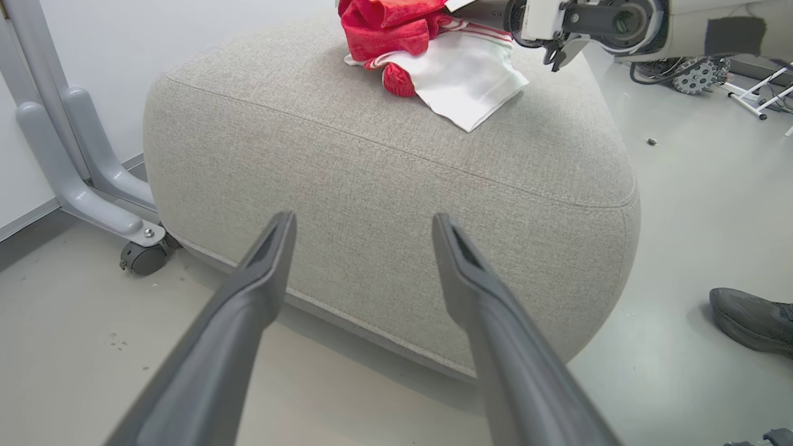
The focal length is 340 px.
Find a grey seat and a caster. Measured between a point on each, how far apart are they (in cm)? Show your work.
Grey seat: at (361, 159), depth ≈ 30.2 cm
Caster: at (145, 256), depth ≈ 52.6 cm
Offset in the image plane ≈ 35.5 cm
Depth offset = 52.6 - 30.2 = 22.4 cm
Straight-line distance = √(offset in the image plane² + depth offset²) = √(35.5² + 22.4²) = 42.0 cm
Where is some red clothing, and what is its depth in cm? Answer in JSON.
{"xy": [417, 6], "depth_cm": 29.2}
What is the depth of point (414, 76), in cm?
30.6
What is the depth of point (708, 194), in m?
0.990
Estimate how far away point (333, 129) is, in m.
0.312
